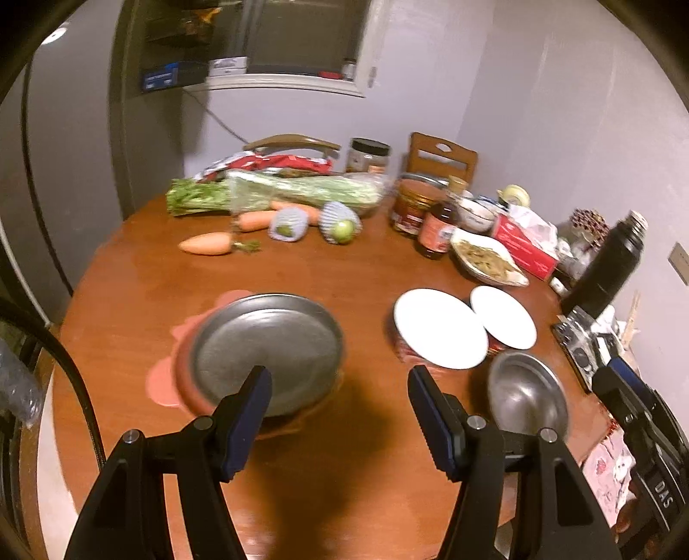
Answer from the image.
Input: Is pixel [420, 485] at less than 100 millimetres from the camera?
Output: no
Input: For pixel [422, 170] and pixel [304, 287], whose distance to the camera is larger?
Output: pixel [422, 170]
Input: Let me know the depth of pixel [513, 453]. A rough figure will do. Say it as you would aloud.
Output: sixty millimetres
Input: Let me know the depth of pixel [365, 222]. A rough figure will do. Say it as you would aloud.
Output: five hundred two millimetres
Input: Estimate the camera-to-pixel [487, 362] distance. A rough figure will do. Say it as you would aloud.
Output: three hundred six millimetres
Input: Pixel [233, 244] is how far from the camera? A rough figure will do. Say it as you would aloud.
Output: three hundred fifty-one millimetres
